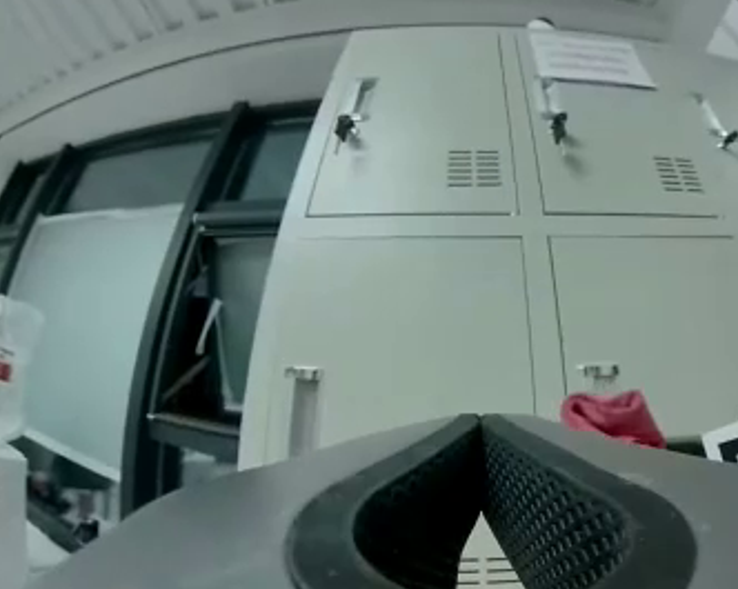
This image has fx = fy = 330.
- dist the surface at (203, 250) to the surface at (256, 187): 42cm
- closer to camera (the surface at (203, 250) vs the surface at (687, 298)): the surface at (687, 298)
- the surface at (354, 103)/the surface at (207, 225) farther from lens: the surface at (207, 225)
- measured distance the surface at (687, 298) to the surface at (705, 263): 6cm
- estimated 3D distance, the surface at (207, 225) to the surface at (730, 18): 326cm
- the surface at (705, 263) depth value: 26cm
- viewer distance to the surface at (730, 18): 87cm
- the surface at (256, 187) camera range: 172cm
